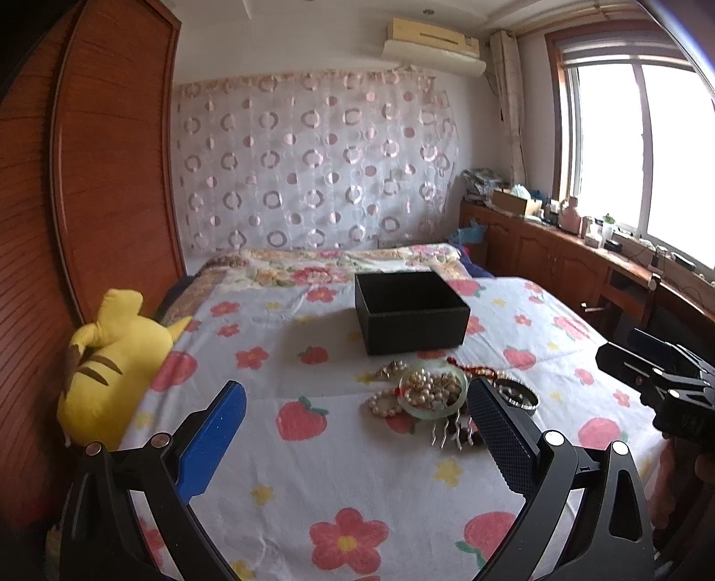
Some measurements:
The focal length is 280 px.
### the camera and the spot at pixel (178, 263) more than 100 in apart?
No

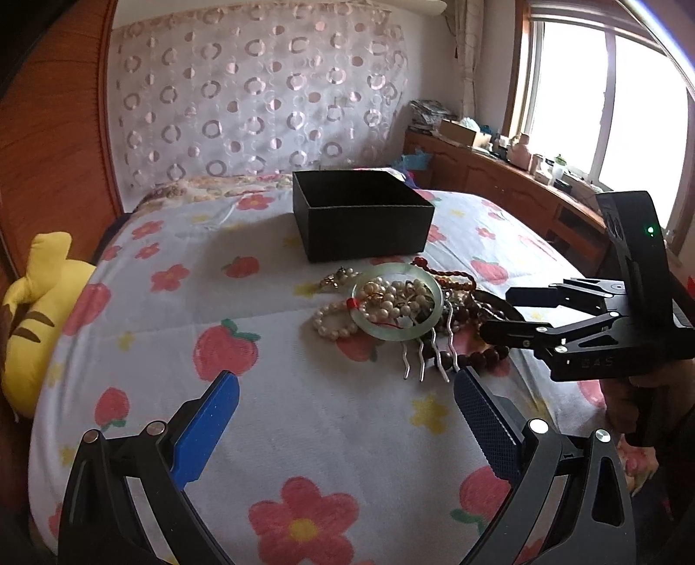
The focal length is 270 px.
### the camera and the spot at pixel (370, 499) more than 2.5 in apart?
Yes

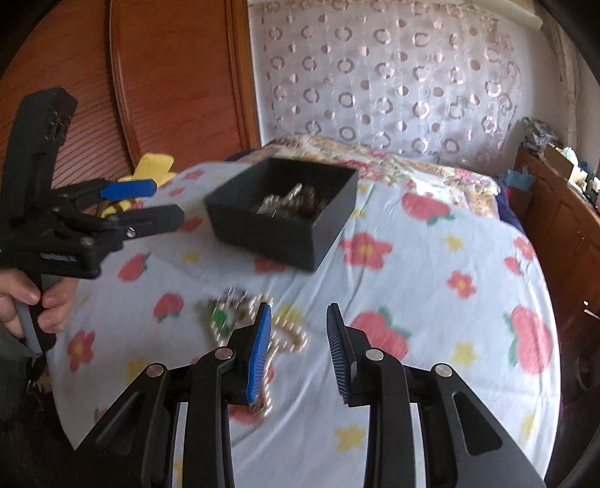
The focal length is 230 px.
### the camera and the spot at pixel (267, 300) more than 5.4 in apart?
Yes

